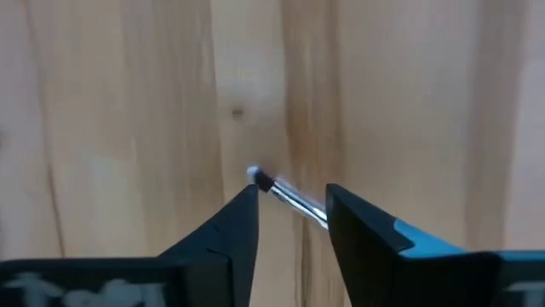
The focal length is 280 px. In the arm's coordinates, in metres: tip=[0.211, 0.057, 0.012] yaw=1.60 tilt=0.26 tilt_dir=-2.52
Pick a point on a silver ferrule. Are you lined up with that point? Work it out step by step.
Silver ferrule: pixel (293, 198)
Going straight down, the gripper lands at: (298, 196)
Gap right in the picture ≈ -0.002 m
Gap up in the picture ≈ -0.001 m
Picture right, in the arm's axes = (cos(yaw), sin(yaw)) = (cos(1.60), sin(1.60)) = (-0.029, 1.000)
Picture up, in the arm's axes = (-sin(yaw), cos(yaw)) = (-1.000, -0.029)
Move = gap right · picture right + gap up · picture up = -0.002 · (-0.029, 1.000) + (-0.001) · (-1.000, -0.029) = (0.001, -0.002) m
New position = tip + move = (0.211, 0.057) + (0.001, -0.002) = (0.212, 0.055) m
Distance to move = √(0.001² + (-0.002)²) = 0.002 m
Lined up (within 0.02 m)? 0.002 < 0.02, so yes
